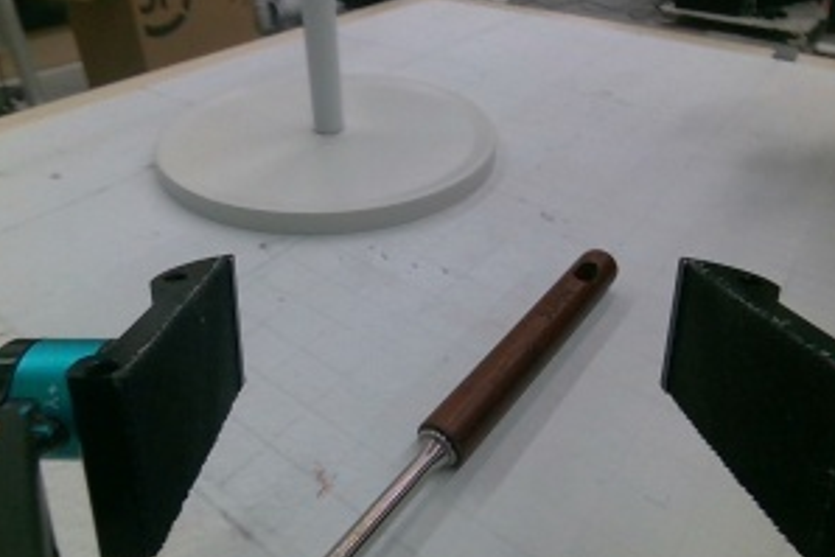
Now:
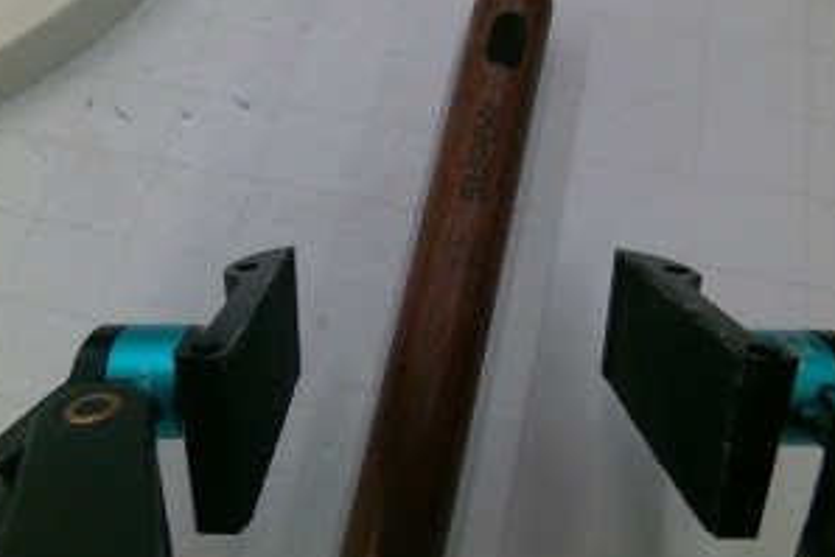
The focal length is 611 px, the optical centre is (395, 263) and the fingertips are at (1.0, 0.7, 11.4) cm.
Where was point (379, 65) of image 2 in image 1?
[519, 276]
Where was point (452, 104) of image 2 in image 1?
[549, 290]
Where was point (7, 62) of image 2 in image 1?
[346, 218]
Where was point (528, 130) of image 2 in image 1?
[587, 312]
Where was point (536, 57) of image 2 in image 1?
[601, 285]
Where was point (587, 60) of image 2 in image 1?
[631, 306]
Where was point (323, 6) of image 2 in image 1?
[501, 248]
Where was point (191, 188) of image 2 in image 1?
[405, 291]
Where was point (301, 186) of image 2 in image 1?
[460, 307]
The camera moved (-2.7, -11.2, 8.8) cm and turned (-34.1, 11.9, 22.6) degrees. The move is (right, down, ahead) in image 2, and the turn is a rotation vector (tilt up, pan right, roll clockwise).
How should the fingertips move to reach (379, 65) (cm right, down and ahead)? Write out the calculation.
Match in image 1: (519, 276)
Lens distortion: small
Without the rotation = (519, 276) rotated by (34.1, -11.9, -22.6) degrees = (314, -154)
Parallax in y = -154 − 65 = -219 px
Pixels from centre = -154 − 263 = -417 px
Depth = (focal length × move down − pixels from centre × move ahead) / parallax = (611 × (-11.2) − (-417) × 8.8) / (-219) = (-6843.2 − (-3669.6)) / (-219) = -3173.6 / (-219) = 14.5 cm
Right of the camera = (x − centre x) × depth / focal length = (379 − 395) × 14.5 / 611 = -0.4 cm
Down from the camera = (y − centre y) × depth / focal length = (65 − 263) × 14.5 / 611 = -4.7 cm
Offset = (right, down, depth) − fingertips = (-0.4, -4.7, 14.5) − (1.0, 0.7, 11.4) = (-1.4, -5.4, 3.1) cm
Between the fingers? no
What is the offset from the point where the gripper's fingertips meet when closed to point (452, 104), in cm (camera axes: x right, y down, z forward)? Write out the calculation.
Match in image 1: (549, 290)
Lens distortion: small
Without the rotation = (549, 290) rotated by (34.1, -11.9, -22.6) degrees = (352, -147)
Parallax in y = -147 − 104 = -251 px
Pixels from centre = -147 − 263 = -410 px
Depth = (focal length × move down − pixels from centre × move ahead) / parallax = (611 × (-11.2) − (-410) × 8.8) / (-251) = (-6843.2 − (-3608)) / (-251) = -3235.2 / (-251) = 12.9 cm
Right of the camera = (x − centre x) × depth / focal length = (452 − 395) × 12.9 / 611 = 1.2 cm
Down from the camera = (y − centre y) × depth / focal length = (104 − 263) × 12.9 / 611 = -3.4 cm
Offset = (right, down, depth) − fingertips = (1.2, -3.4, 12.9) − (1.0, 0.7, 11.4) = (0.2, -4.1, 1.5) cm
Between the fingers? no
